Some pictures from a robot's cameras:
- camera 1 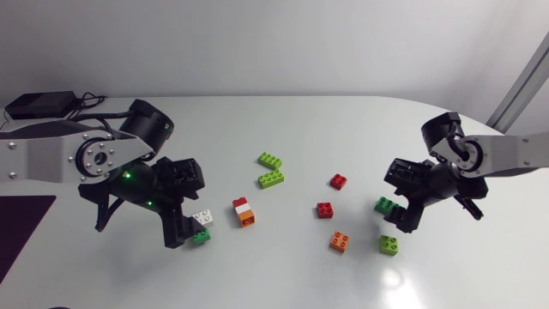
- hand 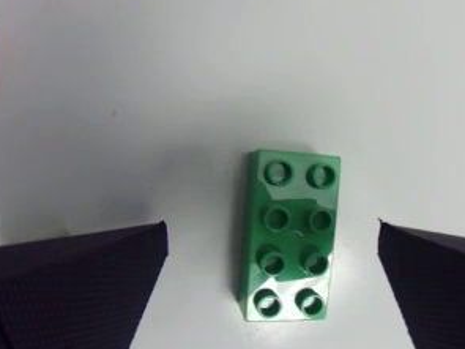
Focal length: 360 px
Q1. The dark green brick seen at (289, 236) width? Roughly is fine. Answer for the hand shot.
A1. 3 centimeters

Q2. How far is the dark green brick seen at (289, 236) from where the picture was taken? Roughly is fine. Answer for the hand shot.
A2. 12 centimeters

